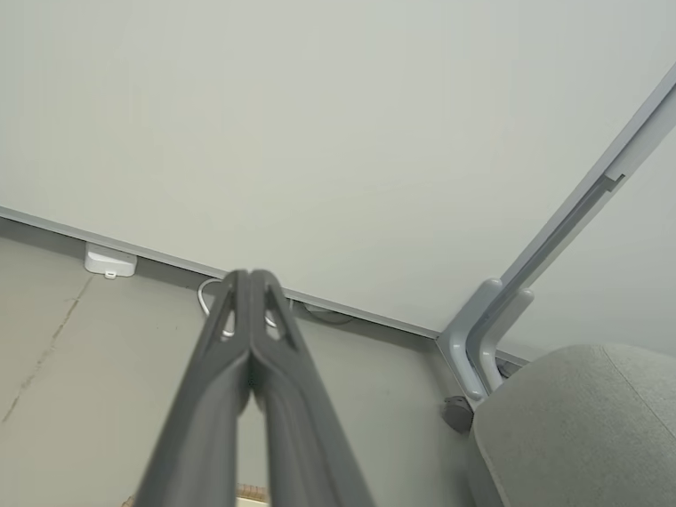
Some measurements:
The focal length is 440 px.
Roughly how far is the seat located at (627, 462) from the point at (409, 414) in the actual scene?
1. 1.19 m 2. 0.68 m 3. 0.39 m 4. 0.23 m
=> 3
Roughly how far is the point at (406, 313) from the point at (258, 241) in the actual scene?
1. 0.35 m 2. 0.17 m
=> 1
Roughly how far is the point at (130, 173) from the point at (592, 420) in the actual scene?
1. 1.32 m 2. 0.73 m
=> 2
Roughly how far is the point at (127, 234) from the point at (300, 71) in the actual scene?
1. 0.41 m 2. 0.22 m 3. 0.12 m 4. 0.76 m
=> 1
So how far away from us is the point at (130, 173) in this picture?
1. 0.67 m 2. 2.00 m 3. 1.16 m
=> 1
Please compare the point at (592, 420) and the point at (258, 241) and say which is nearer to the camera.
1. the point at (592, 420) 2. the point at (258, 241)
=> 1
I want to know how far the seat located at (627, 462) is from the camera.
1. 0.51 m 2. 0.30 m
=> 1
